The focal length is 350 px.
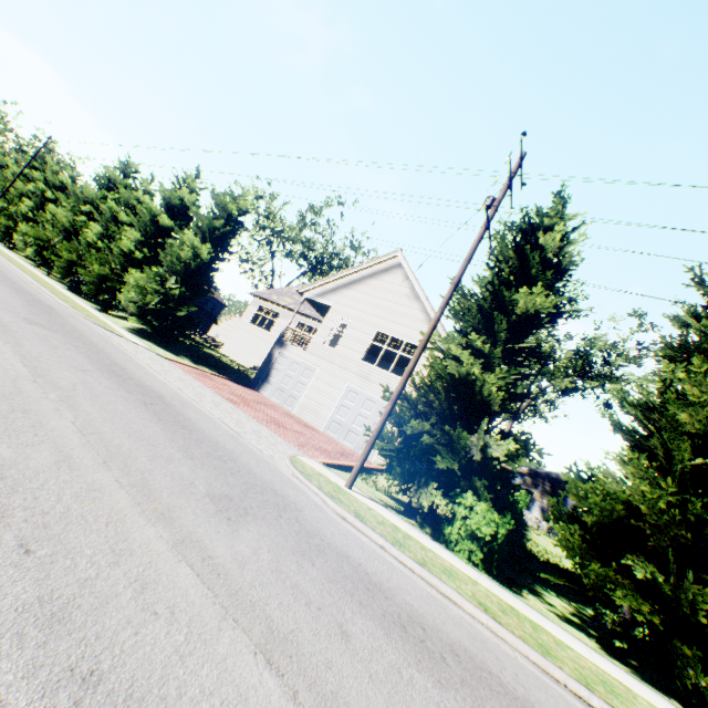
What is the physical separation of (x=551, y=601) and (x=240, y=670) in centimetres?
1130

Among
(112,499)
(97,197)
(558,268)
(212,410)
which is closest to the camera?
(112,499)

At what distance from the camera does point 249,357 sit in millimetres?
29797

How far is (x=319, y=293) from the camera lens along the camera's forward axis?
2262 centimetres

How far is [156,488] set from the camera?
3.93 meters

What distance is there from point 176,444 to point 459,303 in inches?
411

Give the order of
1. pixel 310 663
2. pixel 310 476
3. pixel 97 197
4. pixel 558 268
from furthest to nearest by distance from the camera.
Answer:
1. pixel 97 197
2. pixel 558 268
3. pixel 310 476
4. pixel 310 663

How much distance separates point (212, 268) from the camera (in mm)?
21438

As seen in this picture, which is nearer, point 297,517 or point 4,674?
point 4,674

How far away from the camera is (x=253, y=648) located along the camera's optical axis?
246 centimetres

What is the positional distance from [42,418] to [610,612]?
644 inches

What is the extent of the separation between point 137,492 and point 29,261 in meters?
42.1

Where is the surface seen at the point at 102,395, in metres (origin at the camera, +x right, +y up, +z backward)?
(-4.32, -0.71, -6.07)

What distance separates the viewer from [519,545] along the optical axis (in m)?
15.1

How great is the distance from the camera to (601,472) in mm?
9453

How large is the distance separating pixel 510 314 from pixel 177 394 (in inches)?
398

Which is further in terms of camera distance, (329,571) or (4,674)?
(329,571)

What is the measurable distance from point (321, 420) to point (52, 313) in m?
12.0

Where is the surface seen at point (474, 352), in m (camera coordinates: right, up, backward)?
(3.90, 0.05, -11.50)

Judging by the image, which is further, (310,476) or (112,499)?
(310,476)

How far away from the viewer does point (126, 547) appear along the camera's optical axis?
9.05 feet

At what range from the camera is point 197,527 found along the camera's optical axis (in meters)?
3.62

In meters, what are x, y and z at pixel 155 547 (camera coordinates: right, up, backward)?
(-1.65, -1.61, -2.95)
